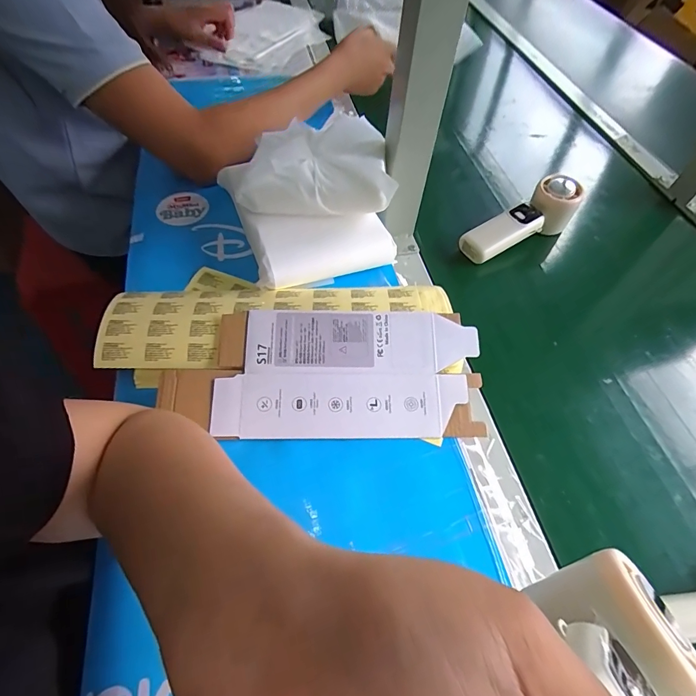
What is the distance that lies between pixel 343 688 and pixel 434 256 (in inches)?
19.46

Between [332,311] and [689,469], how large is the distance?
1.156 ft

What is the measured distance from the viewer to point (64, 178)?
61.1cm

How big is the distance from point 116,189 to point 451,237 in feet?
1.872

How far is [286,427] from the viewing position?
0.339 m

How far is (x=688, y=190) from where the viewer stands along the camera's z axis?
55.8 centimetres

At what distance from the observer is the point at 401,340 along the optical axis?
14.41 inches

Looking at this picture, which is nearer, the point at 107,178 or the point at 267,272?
the point at 267,272

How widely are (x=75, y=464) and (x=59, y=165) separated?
1.902 ft

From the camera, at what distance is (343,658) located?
8.7 centimetres

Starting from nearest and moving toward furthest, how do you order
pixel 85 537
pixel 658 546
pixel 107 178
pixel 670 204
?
pixel 85 537 → pixel 658 546 → pixel 670 204 → pixel 107 178

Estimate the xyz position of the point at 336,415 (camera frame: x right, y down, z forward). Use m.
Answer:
(-0.010, 0.059, 0.343)

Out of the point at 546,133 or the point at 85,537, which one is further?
the point at 546,133

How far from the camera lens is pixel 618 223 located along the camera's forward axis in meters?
0.631

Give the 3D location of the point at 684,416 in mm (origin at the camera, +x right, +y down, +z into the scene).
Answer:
(328, 67, 382)

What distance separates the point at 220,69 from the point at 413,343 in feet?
2.470

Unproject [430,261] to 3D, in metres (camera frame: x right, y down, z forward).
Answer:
(0.109, -0.114, 0.517)

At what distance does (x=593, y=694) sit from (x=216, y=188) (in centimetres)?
55.7

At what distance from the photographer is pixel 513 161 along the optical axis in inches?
24.55

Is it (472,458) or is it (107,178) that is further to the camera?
(107,178)

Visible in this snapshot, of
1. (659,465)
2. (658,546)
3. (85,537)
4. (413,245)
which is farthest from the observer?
(413,245)

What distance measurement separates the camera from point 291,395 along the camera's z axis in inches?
13.58

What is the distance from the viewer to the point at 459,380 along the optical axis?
356mm
